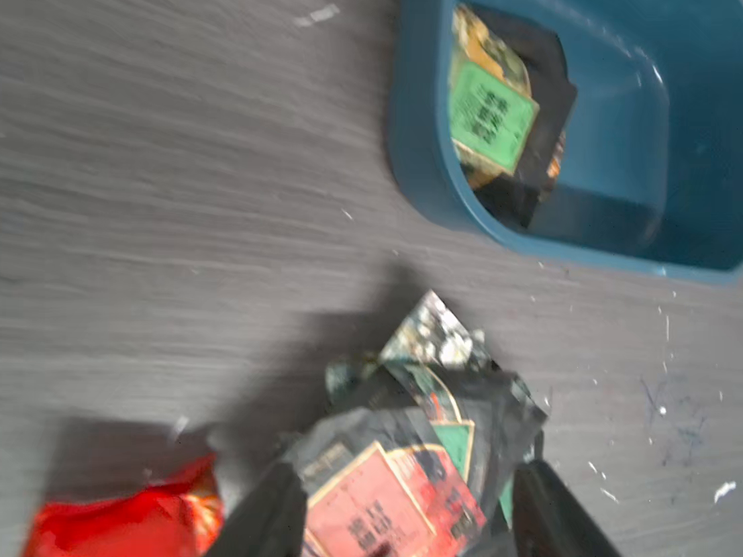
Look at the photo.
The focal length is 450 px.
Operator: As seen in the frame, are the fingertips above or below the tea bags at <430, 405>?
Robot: Below.
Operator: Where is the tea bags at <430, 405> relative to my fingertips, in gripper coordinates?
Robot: Right: 1.4 centimeters, down: 5.7 centimeters, forward: 7.7 centimeters.
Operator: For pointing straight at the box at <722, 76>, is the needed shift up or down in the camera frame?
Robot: Up.
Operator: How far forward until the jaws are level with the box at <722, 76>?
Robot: Roughly 24.2 centimeters.
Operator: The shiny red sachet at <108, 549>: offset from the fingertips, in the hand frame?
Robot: Left: 8.8 centimeters, down: 5.3 centimeters, forward: 2.0 centimeters.
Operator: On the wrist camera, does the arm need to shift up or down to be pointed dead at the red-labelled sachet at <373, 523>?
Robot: Down.
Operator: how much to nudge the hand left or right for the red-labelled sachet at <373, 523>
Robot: Left: 0.9 centimeters.
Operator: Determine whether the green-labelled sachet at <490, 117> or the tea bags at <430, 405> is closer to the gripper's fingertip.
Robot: The tea bags.
